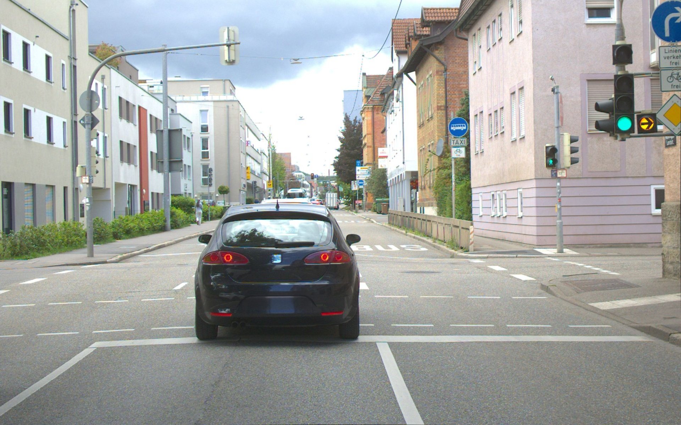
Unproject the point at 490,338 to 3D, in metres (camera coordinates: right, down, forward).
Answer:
(1.64, 1.40, 13.12)

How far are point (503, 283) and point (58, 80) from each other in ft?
127

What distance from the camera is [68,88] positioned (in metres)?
58.4

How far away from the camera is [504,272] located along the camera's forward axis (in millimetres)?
24298

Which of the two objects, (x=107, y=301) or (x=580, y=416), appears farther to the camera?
(x=107, y=301)

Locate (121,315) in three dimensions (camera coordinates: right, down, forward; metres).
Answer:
(-2.93, 1.45, 16.45)

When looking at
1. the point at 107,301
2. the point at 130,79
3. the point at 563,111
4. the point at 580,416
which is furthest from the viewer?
the point at 130,79

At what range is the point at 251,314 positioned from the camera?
38.8ft

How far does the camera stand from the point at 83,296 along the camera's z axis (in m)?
19.7

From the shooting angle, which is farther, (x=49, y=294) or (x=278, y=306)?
(x=49, y=294)

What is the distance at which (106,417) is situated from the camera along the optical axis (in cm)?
860

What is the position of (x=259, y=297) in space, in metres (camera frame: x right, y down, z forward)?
(-0.77, 0.86, 11.82)

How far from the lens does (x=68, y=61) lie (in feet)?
192

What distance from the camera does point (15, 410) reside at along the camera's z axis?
916 cm

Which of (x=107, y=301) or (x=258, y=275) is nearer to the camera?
(x=258, y=275)

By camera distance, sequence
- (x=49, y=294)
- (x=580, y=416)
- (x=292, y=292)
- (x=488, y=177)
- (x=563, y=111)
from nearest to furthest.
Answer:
(x=580, y=416) → (x=292, y=292) → (x=49, y=294) → (x=563, y=111) → (x=488, y=177)

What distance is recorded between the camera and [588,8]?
31.7m

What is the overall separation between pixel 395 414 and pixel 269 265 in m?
3.64

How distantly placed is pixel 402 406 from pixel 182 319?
6824mm

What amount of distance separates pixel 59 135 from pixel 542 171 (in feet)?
102

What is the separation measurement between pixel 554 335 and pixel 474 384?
3.73 meters

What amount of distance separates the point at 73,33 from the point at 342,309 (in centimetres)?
5009

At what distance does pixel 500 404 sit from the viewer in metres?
9.00
